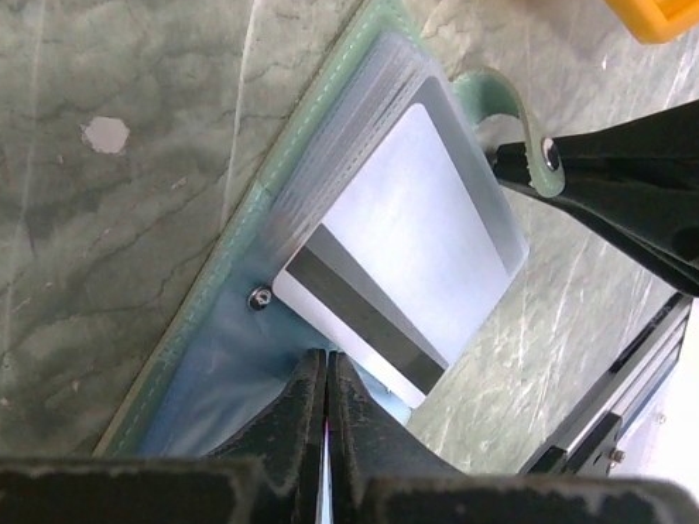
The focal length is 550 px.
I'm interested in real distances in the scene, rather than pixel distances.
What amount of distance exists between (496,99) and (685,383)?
54.0 centimetres

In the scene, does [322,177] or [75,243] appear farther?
[322,177]

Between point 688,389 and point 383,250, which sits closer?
point 383,250

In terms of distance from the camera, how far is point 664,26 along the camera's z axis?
0.188 metres

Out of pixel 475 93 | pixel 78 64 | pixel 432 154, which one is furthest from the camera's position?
pixel 475 93

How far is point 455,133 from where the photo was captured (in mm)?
139

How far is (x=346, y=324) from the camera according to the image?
13.8cm

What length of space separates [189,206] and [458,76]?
0.318 ft

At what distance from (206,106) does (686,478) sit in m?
0.707

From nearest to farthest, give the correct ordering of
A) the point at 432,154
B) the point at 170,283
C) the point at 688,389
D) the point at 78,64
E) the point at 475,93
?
the point at 78,64 < the point at 170,283 < the point at 432,154 < the point at 475,93 < the point at 688,389

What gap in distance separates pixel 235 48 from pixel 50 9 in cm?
3.5

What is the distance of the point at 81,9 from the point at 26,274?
4.5 cm

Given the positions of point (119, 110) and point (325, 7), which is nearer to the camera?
point (119, 110)

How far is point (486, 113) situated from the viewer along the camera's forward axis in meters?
0.181

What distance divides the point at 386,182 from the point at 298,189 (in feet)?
0.067

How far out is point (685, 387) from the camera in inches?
23.02

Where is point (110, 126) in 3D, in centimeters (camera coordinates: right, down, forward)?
(-4.3, -2.4, 9.8)

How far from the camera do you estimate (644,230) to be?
0.459 feet

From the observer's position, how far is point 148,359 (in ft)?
0.380

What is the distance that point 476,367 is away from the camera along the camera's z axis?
0.233 meters

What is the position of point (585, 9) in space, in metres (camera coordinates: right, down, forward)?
(0.091, -0.097, 0.220)

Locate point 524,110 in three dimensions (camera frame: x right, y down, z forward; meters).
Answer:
(0.049, -0.043, 0.160)

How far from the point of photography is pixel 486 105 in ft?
0.588
